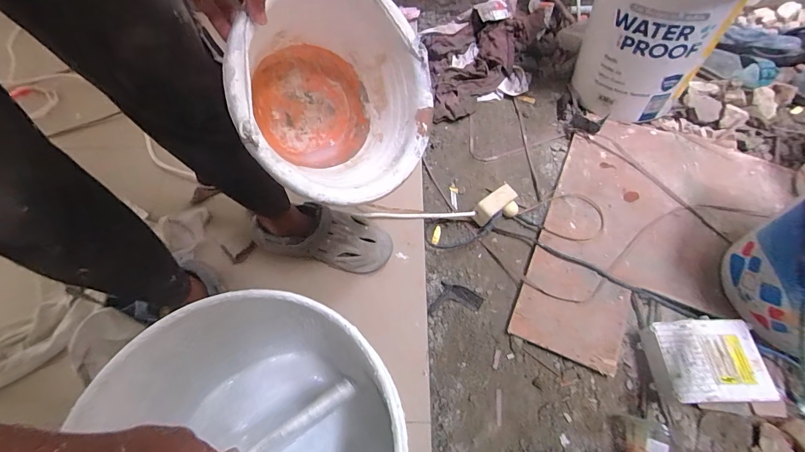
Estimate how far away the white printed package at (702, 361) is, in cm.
67.3
